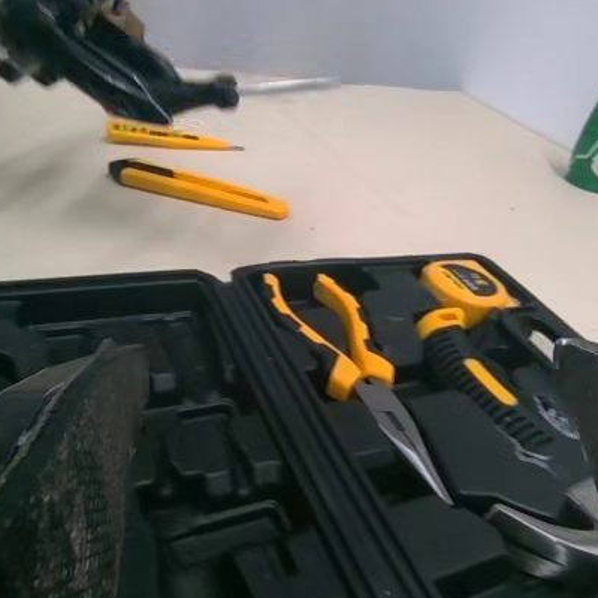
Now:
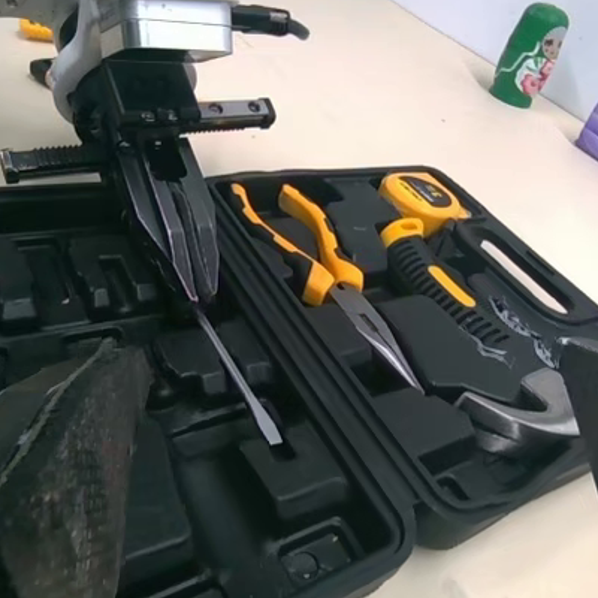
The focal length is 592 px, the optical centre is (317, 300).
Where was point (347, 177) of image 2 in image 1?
[387, 265]
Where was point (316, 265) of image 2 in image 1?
[342, 357]
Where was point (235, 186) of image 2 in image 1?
[267, 275]
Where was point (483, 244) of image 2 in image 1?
[532, 335]
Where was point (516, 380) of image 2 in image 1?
[560, 491]
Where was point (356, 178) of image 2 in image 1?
[396, 266]
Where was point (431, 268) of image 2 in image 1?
[468, 361]
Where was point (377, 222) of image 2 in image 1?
[414, 311]
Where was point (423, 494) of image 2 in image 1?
out of view
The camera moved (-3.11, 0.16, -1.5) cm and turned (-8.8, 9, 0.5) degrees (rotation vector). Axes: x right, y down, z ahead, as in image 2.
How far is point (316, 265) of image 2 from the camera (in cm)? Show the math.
In image 1: (342, 357)
Lens distortion: small
Without the rotation = (342, 357) rotated by (8.8, -9, -0.5) degrees = (249, 266)
Shift in x = 249 − 316 = -67 px
Pixels from centre = 249 − 317 = -68 px
Depth = (focal length × move right − pixels from centre × move ahead) ÷ shift = (592 × (-3.11) − (-68) × (-1.5)) ÷ (-67) = (-1841.12 − 102) ÷ (-67) = -1943.12 ÷ (-67) = 29.0 cm
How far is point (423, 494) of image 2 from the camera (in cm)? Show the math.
In image 1: out of view, so can't triangulate
Depth ≈ 20.8 cm
